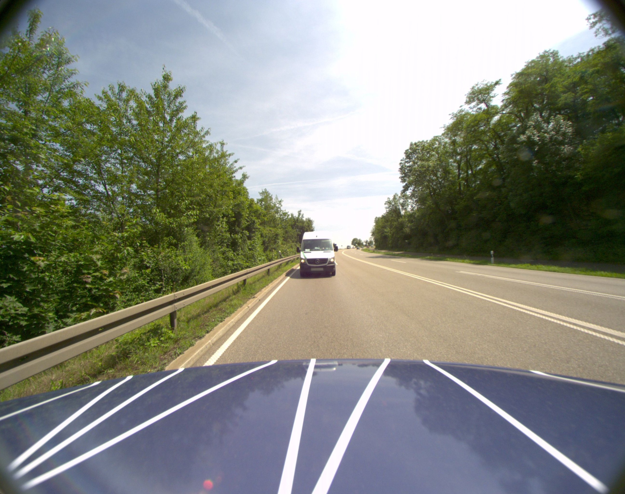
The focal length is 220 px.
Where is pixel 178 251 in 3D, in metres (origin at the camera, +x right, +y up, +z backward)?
(-4.82, -0.07, -7.83)

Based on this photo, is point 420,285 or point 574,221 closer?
point 420,285

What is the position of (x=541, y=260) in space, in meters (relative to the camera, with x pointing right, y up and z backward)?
(19.44, -0.97, -18.76)

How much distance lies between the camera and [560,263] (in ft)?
54.6

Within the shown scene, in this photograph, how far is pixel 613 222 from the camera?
53.7ft

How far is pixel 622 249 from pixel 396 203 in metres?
45.0

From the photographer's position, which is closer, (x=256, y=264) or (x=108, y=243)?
(x=108, y=243)

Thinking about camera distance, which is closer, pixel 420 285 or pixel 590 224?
pixel 420 285

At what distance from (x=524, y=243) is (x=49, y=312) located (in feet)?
101

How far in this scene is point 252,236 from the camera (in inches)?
667

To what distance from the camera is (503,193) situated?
24555 millimetres

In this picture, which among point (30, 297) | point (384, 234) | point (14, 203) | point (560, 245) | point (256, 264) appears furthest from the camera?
point (384, 234)

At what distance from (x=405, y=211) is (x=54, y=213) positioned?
69.9m

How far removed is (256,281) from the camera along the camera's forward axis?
34.8 ft

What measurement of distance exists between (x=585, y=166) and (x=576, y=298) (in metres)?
16.7

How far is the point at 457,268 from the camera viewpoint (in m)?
15.4

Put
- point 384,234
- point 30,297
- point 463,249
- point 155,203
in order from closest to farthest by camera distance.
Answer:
1. point 30,297
2. point 155,203
3. point 463,249
4. point 384,234

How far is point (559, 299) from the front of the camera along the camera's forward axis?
6325mm

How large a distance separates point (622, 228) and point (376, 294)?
20079 millimetres

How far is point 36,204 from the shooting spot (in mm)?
4110

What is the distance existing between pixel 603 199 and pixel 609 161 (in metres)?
3.44

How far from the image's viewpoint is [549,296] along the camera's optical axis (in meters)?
6.67

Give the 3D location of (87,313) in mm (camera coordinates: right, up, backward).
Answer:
(-4048, -1153, -3930)
